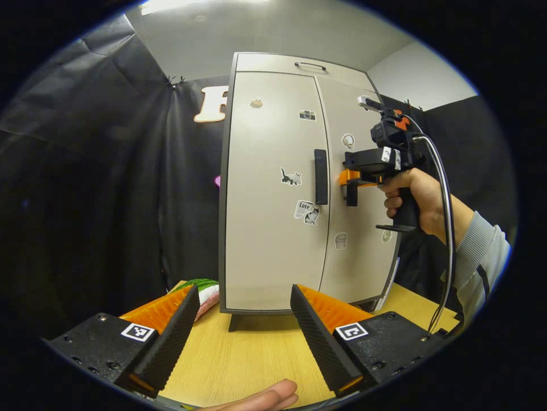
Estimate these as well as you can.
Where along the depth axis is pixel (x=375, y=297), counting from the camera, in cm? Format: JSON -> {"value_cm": 46.1}
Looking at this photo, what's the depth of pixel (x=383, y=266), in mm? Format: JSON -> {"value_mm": 459}
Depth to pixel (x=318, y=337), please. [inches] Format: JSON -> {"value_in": 2.9}
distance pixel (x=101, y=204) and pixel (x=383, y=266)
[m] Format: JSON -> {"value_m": 0.903}
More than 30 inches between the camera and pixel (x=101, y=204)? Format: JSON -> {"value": false}
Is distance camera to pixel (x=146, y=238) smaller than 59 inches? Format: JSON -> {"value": true}
